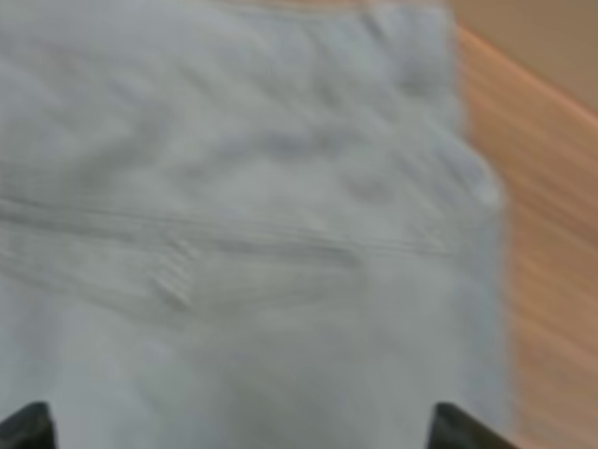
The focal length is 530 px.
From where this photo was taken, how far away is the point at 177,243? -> Roughly 27.5 centimeters.
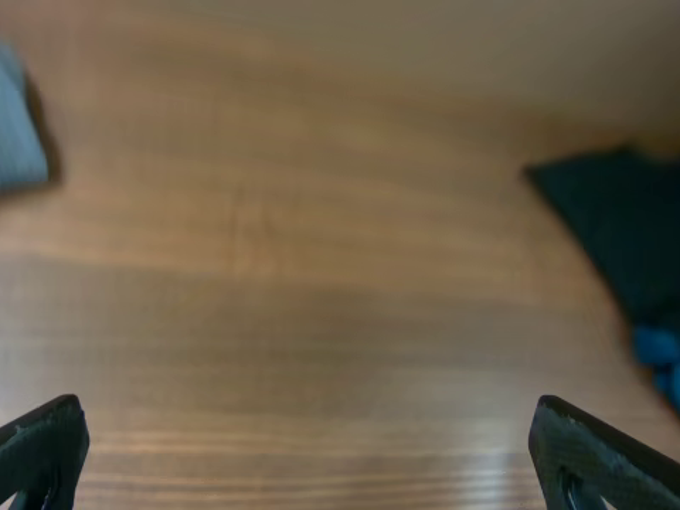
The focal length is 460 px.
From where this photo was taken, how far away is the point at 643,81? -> Roughly 78.0 centimeters.
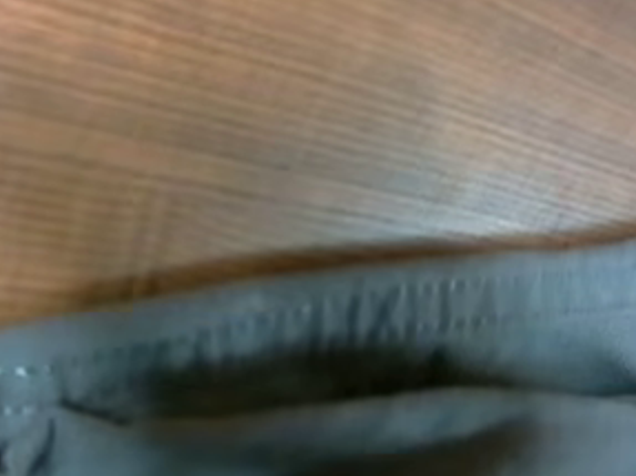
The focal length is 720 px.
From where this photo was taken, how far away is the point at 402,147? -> Roughly 12.5 centimeters.
